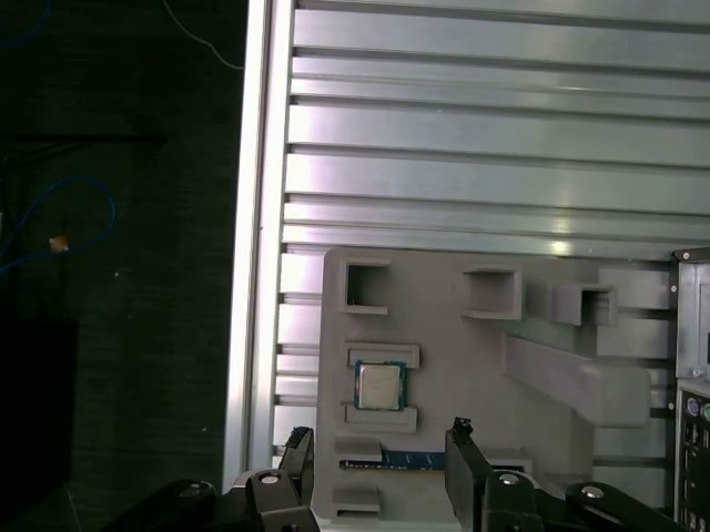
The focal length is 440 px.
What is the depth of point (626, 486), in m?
0.350
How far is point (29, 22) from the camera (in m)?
1.218
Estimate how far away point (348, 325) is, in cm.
34.3
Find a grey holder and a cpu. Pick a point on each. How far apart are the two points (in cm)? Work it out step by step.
Grey holder: pixel (445, 344), depth ≈ 34.3 cm
Cpu: pixel (378, 385), depth ≈ 32.7 cm
Gap across the image ≈ 6.0 cm
Depth gap = 34.3 - 32.7 = 1.6 cm
Straight-line distance = √(gap across the image² + depth gap²) = √(6.0² + 1.6²) = 6.2 cm
